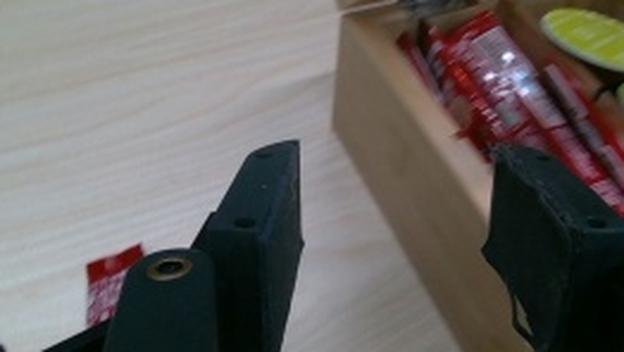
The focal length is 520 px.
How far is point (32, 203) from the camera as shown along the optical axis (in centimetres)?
25.1

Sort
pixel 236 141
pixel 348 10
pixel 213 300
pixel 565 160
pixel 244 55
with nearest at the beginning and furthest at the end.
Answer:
1. pixel 213 300
2. pixel 565 160
3. pixel 348 10
4. pixel 236 141
5. pixel 244 55

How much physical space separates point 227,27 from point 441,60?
0.545 feet

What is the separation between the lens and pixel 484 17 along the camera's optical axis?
0.736ft

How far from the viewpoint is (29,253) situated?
0.24 metres

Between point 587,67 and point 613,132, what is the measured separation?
3.6 cm

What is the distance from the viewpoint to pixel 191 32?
12.88 inches

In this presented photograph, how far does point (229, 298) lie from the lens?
0.08 metres

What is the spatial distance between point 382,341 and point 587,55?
0.15m

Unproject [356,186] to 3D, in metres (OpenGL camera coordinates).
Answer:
(0.023, -0.005, -0.259)

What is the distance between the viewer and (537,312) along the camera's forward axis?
0.265ft

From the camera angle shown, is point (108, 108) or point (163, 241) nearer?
point (163, 241)

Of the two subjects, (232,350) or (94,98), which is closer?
(232,350)

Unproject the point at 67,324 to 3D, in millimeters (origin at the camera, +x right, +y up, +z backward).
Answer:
(-98, -60, -218)

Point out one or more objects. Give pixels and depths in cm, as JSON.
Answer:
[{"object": "flat red packet", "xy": [105, 286], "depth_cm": 22.6}]

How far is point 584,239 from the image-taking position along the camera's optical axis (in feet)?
0.23

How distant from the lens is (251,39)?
1.065 ft

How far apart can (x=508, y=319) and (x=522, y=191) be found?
0.327 ft
